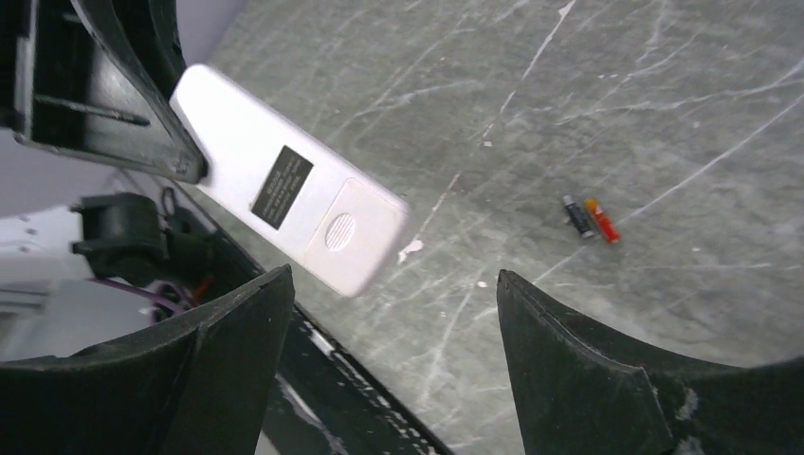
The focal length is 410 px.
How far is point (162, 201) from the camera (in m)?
0.59
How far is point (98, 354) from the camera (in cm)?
7.1
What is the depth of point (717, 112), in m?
0.34
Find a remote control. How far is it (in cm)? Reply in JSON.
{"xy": [284, 204], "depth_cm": 19.0}
